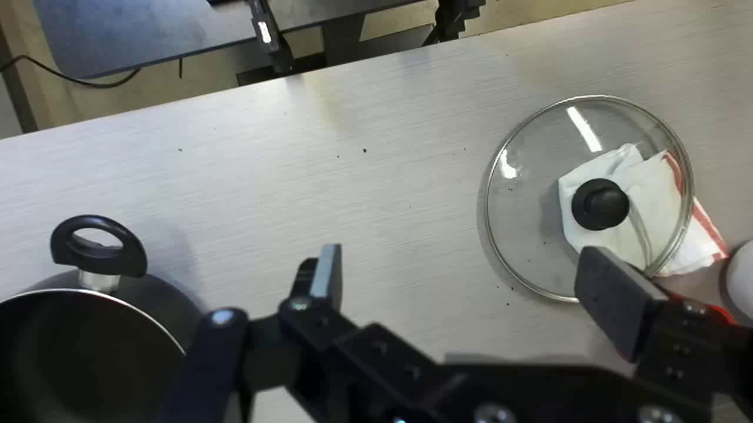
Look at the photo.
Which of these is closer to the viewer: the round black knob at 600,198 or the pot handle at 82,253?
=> The pot handle is closer to the camera.
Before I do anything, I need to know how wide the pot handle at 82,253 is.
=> I'd put it at 5.1 centimeters.
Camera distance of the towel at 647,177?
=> Approximately 52.6 centimeters.
